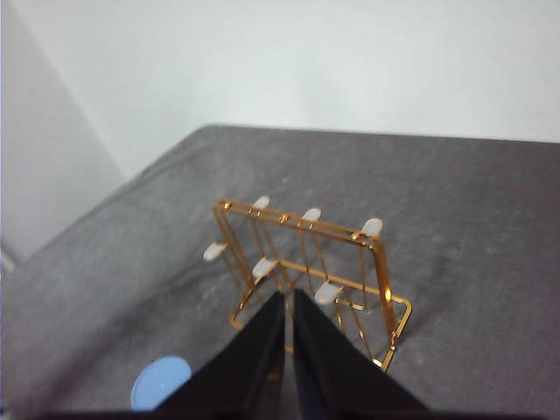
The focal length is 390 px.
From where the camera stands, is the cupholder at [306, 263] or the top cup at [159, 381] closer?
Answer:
Of the cupholder at [306, 263] and the top cup at [159, 381], the lower depth value goes to the top cup.
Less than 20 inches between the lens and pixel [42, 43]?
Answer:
No.
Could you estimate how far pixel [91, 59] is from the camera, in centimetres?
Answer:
Looking through the camera, pixel [91, 59] is about 105.1 centimetres away.
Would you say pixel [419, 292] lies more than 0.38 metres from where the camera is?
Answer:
Yes.
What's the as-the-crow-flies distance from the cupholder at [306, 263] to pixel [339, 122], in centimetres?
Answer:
The cupholder at [306, 263] and pixel [339, 122] are 37.5 centimetres apart.
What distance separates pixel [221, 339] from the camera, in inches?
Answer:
The depth of pixel [221, 339] is 21.6 inches.
